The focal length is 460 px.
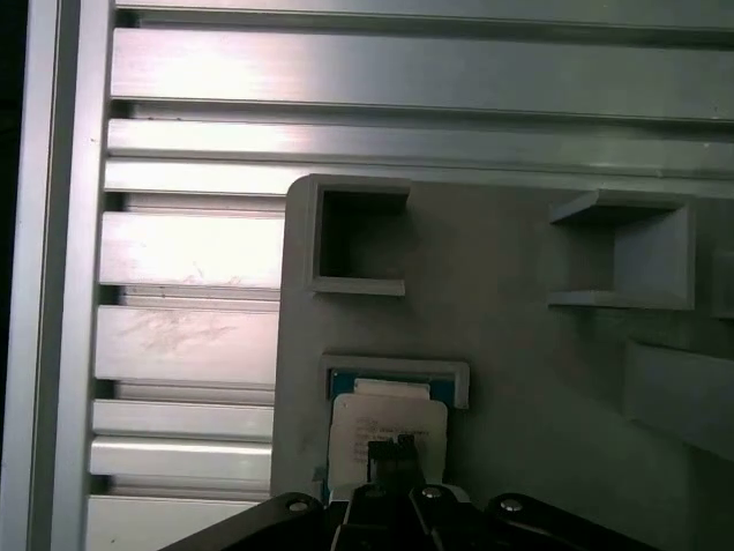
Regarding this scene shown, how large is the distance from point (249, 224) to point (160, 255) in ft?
0.132

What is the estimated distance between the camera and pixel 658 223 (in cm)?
15.8

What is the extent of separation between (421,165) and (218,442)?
5.70 inches

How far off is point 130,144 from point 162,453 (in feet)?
0.432

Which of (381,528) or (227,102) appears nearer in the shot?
(381,528)

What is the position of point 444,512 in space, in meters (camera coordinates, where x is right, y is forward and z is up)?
(0.018, 0.105, -0.055)

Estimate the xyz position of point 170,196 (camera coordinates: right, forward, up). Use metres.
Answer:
(-0.085, 0.196, 0.034)

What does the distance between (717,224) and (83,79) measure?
274mm

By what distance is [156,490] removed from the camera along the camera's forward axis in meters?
0.190

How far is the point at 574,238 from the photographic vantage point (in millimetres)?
186

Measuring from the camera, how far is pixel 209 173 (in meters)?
0.195

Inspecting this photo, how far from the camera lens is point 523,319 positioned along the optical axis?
18.5cm

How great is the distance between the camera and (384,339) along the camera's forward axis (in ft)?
0.604

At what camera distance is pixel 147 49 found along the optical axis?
0.643 ft

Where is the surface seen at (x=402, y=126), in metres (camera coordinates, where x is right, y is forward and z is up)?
(0.015, 0.197, 0.064)

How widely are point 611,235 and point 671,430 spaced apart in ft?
0.249

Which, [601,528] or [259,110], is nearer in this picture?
[601,528]

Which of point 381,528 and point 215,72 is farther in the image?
point 215,72

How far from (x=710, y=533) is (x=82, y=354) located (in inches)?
10.53

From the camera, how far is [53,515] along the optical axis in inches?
7.40

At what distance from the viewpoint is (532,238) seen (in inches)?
7.32
